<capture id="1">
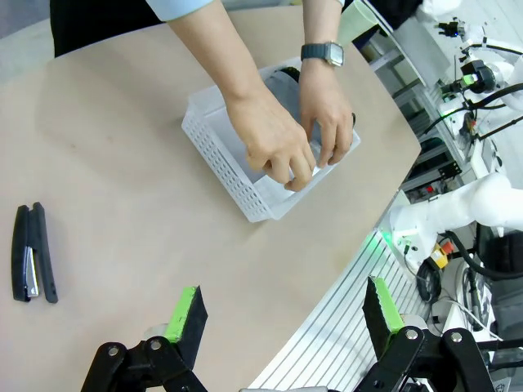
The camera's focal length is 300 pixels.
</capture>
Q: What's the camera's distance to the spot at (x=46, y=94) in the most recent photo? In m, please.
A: 0.343 m
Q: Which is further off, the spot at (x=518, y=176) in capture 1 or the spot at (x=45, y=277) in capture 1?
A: the spot at (x=518, y=176) in capture 1
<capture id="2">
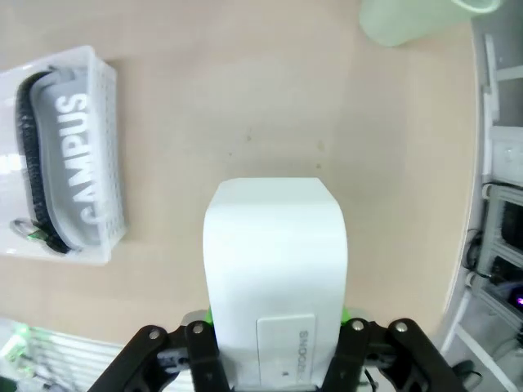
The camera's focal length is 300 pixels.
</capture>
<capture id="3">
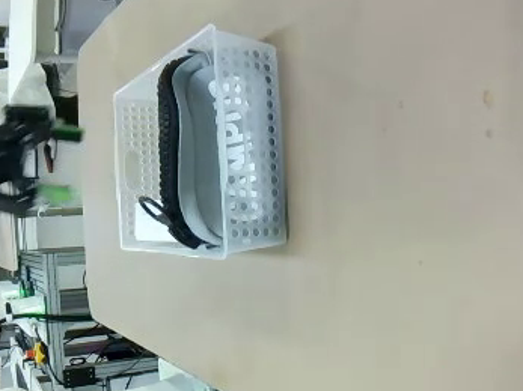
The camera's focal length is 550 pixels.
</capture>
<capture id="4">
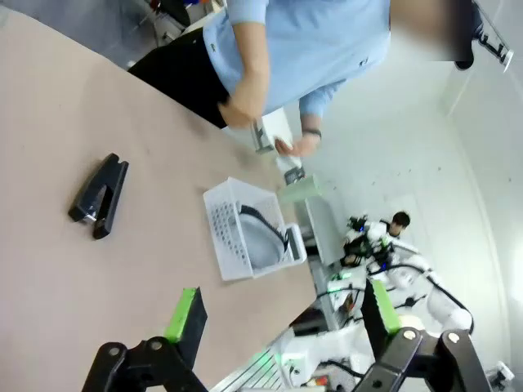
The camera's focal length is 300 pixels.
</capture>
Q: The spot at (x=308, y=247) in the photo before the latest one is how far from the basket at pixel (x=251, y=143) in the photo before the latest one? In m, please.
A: 0.108 m
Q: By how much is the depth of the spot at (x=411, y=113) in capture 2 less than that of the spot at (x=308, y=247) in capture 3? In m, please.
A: 0.190 m
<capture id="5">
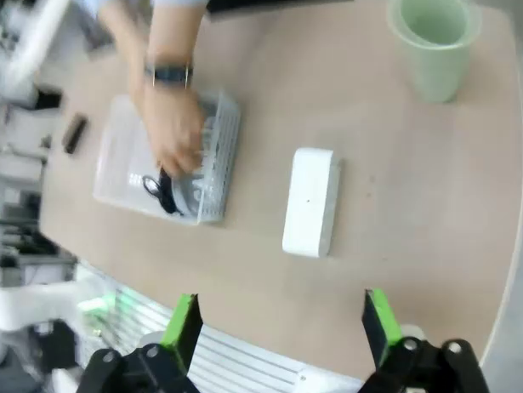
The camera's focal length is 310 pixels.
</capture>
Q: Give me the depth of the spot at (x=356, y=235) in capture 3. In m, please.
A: 0.437 m
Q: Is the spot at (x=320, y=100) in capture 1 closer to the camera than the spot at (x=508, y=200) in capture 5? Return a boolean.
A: false
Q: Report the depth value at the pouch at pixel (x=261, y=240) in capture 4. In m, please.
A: 0.763 m
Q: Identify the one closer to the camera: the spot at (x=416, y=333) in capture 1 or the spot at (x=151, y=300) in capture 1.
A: the spot at (x=416, y=333) in capture 1
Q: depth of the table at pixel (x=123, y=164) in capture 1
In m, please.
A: 0.386 m
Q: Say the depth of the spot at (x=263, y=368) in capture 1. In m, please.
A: 0.403 m
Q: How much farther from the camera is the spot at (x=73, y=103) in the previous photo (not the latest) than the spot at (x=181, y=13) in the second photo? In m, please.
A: 0.095 m
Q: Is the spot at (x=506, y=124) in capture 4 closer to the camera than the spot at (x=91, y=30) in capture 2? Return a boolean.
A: false
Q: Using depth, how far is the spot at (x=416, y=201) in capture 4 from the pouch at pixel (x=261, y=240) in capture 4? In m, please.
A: 2.534 m
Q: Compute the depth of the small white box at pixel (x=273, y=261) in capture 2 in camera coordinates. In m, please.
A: 0.098 m
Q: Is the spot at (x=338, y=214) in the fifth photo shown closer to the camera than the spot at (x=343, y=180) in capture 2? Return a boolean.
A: false
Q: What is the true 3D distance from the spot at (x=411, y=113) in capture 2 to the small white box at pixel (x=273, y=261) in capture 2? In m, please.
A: 0.293 m
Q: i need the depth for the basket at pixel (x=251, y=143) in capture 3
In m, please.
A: 0.498 m
